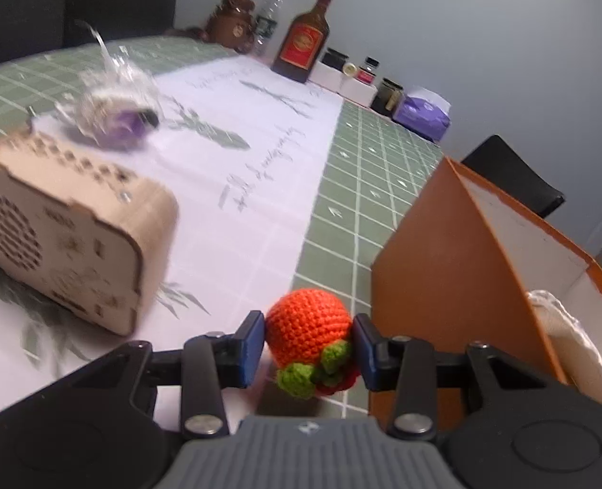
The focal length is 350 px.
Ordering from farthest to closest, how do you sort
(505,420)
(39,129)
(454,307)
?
1. (39,129)
2. (454,307)
3. (505,420)

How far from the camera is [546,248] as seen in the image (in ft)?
0.909

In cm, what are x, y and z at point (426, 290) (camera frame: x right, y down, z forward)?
(7.2, 2.7, 19.8)

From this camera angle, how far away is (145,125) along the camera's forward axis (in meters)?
0.286

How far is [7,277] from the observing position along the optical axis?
15.0 cm

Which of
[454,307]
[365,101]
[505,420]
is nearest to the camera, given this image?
[505,420]

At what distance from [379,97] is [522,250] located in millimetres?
747

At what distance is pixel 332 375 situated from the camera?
0.436ft

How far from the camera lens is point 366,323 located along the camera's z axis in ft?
0.422

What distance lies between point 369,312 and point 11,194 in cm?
24.3

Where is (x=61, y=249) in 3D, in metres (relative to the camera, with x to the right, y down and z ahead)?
(-0.106, 0.003, 0.132)

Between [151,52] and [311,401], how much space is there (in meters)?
0.666

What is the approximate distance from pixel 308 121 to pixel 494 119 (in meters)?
0.714

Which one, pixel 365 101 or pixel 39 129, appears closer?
pixel 39 129

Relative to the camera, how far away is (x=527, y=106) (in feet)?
2.926

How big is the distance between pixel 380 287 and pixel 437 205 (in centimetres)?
8.0

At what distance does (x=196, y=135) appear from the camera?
37.2cm

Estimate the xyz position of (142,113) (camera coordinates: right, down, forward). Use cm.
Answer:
(-14.0, -11.5, 27.9)

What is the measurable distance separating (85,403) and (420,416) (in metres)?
0.064

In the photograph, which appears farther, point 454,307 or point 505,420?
point 454,307

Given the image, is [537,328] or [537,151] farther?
[537,151]

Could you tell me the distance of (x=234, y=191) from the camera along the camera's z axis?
0.315 metres

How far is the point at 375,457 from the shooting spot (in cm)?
4.7
